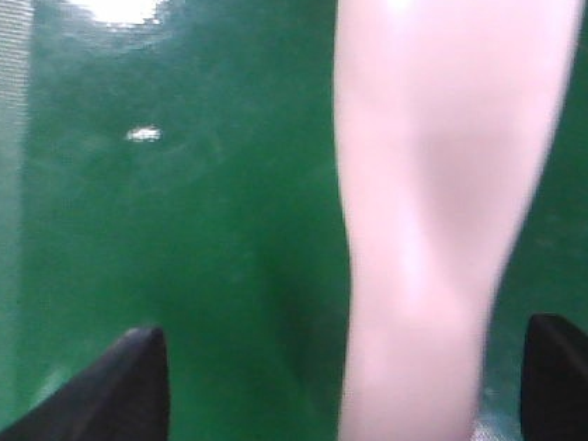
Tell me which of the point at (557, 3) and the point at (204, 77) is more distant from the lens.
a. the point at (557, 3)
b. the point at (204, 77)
b.
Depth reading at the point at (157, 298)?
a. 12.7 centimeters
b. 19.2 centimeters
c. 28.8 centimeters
b.
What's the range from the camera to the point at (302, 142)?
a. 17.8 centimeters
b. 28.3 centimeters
a.
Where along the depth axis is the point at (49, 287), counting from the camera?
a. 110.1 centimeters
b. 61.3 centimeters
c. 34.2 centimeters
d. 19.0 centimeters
d.
